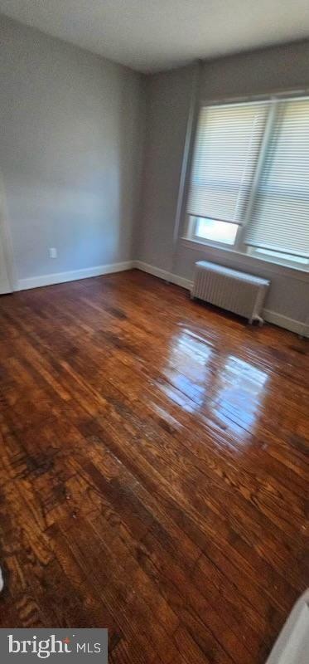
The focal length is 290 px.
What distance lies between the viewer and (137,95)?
3701mm

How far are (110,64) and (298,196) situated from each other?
262 centimetres

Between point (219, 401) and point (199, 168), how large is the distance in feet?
9.36

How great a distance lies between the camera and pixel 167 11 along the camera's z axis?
2.24 meters

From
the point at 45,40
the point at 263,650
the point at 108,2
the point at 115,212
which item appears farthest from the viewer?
the point at 115,212

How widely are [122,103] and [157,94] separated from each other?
477mm

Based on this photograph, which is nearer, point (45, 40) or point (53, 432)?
point (53, 432)

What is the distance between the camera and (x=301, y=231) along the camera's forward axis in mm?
2820

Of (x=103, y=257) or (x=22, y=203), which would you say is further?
(x=103, y=257)

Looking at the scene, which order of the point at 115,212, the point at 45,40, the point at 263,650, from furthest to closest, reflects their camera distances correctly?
the point at 115,212 → the point at 45,40 → the point at 263,650

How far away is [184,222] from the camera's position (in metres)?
3.85

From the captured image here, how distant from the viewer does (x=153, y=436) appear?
1.70 metres

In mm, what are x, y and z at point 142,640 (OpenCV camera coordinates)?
(-38, 997, 942)

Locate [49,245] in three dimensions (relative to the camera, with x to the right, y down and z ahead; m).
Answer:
(-1.28, -1.06, 3.54)

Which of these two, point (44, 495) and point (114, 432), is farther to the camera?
point (114, 432)

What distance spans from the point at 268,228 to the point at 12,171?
2716 mm

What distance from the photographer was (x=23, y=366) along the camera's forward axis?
2168 millimetres

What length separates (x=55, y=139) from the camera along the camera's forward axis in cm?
318

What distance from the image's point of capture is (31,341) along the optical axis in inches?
97.8

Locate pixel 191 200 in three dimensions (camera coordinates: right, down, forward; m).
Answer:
(0.47, -1.66, 3.68)

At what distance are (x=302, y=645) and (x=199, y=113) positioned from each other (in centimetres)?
421

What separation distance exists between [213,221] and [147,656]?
3.64 m

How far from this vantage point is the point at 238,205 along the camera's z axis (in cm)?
322
